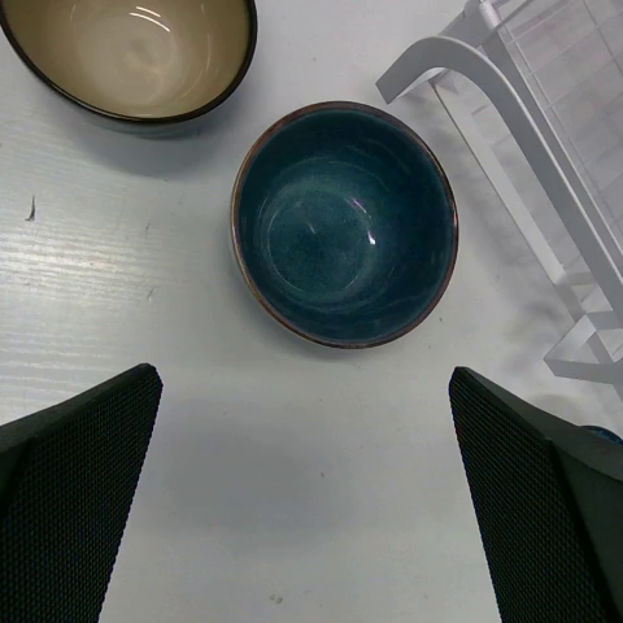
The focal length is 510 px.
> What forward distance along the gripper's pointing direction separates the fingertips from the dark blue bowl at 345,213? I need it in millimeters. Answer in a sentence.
The fingertips would come level with the dark blue bowl at 345,213 after a forward move of 192 millimeters.
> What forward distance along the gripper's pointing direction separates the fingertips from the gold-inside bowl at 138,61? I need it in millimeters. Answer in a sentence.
The fingertips would come level with the gold-inside bowl at 138,61 after a forward move of 226 millimeters.
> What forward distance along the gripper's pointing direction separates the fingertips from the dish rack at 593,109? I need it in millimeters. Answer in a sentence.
The fingertips would come level with the dish rack at 593,109 after a forward move of 346 millimeters.
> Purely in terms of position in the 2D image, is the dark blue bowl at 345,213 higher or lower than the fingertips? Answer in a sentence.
In the 2D image, the dark blue bowl at 345,213 appears higher than the fingertips.
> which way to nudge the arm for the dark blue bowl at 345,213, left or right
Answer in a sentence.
Measured against the claw, the dark blue bowl at 345,213 lies right.
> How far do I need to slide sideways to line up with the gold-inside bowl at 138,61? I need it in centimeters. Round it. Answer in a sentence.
Measured sideways from the fingers, the position of the gold-inside bowl at 138,61 is 11 centimeters to the left.
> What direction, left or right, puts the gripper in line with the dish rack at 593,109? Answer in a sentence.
With respect to the fingers, the dish rack at 593,109 is located on the right.
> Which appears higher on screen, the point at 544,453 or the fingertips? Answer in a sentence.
The fingertips are higher in the 2D image.
